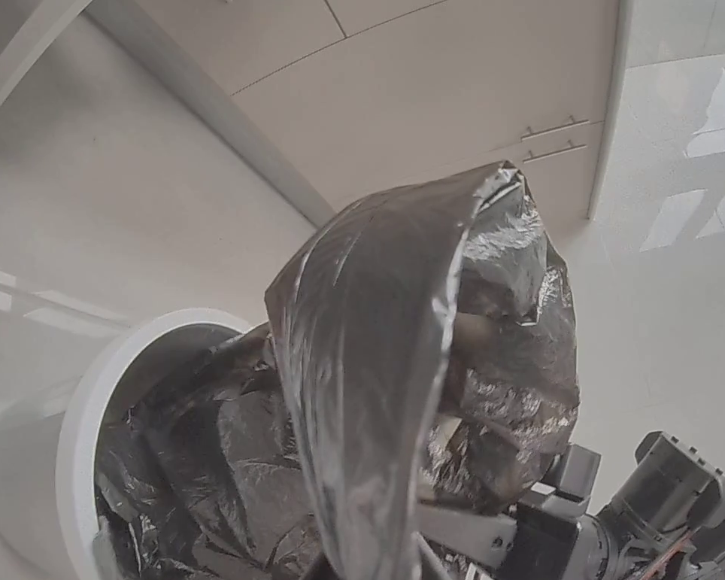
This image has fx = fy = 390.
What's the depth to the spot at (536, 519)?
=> Approximately 6.8 inches.
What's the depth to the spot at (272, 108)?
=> Approximately 26.3 inches.
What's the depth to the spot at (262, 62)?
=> Approximately 22.8 inches.
